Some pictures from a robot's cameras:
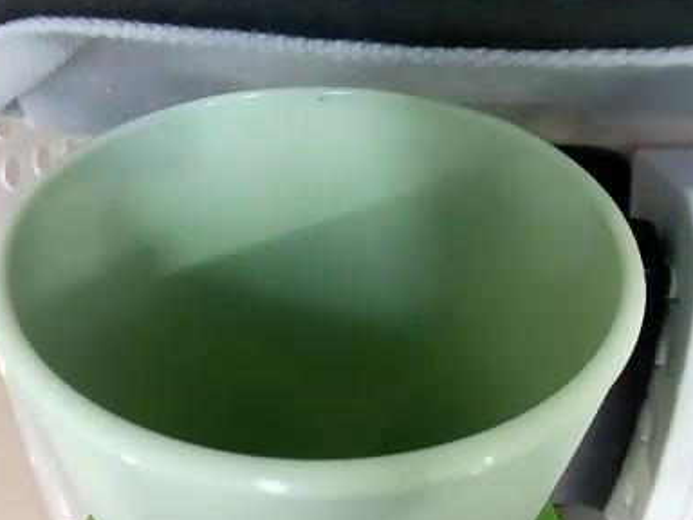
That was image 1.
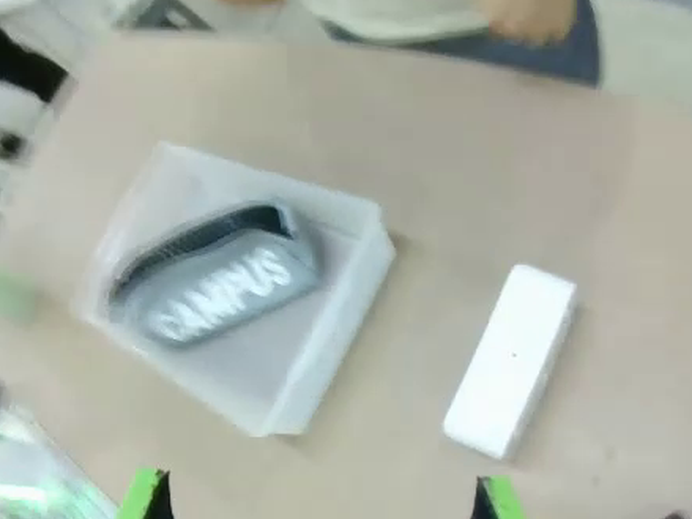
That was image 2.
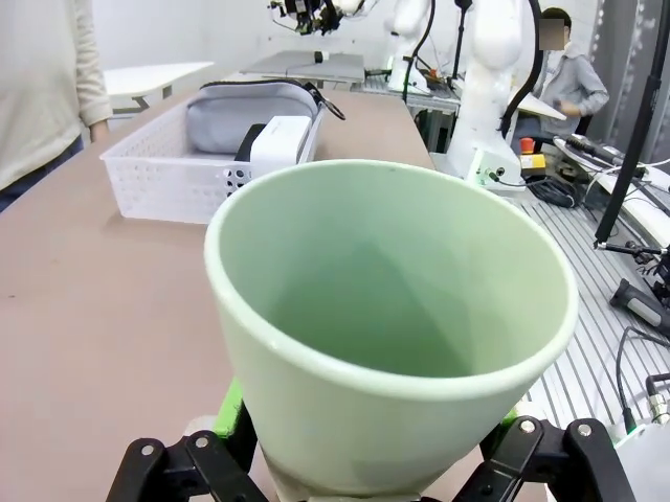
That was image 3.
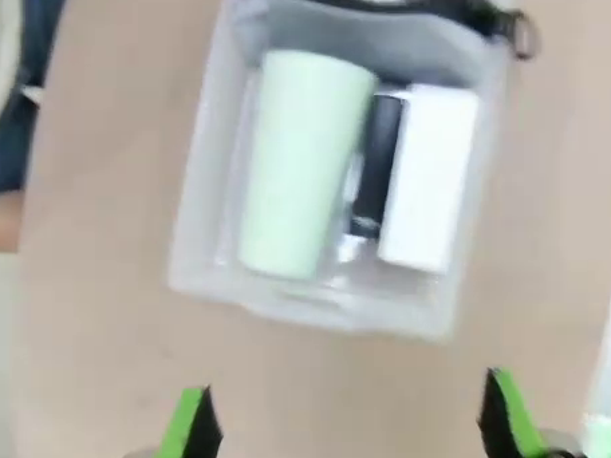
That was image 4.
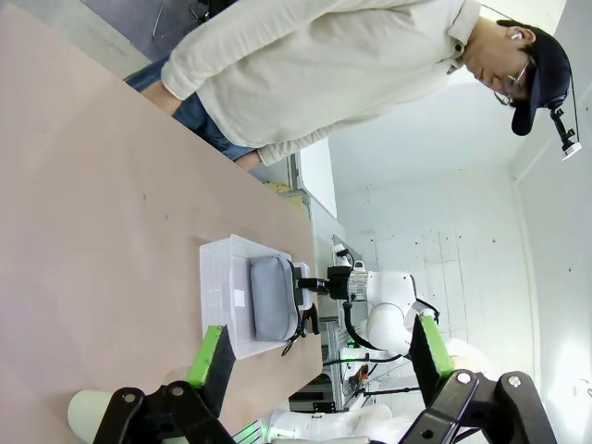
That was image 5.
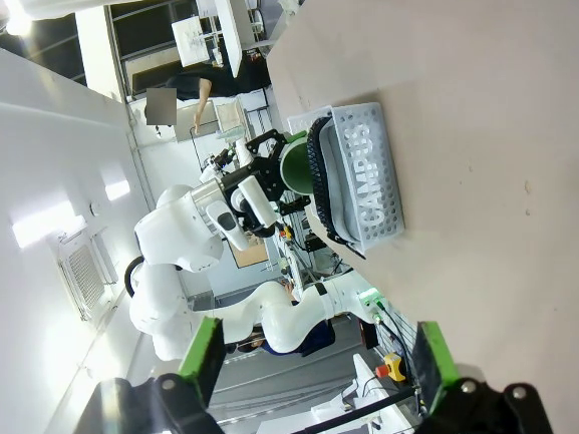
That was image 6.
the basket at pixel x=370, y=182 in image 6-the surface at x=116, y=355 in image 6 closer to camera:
basket at pixel x=370, y=182 in image 6
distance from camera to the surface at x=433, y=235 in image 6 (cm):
43.5
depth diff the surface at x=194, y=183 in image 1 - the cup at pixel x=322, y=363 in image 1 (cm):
-2.6
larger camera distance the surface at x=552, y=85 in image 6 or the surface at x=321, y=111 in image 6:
surface at x=321, y=111 in image 6
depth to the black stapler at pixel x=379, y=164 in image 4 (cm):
35.6
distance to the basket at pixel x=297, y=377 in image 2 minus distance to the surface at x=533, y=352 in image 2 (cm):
7.5
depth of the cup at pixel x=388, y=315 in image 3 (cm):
13.3
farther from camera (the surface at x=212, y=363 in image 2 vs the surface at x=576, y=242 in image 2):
surface at x=212, y=363 in image 2
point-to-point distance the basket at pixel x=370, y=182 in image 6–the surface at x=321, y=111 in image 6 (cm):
12.5
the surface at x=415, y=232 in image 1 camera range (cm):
11.9
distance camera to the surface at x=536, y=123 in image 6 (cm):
22.2
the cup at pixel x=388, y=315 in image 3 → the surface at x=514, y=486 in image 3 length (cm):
7.5
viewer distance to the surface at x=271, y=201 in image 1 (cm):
11.8
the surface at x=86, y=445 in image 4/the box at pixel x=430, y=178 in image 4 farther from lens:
surface at x=86, y=445 in image 4
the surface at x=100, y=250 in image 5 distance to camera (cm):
38.2
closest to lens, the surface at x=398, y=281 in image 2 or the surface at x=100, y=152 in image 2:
surface at x=398, y=281 in image 2
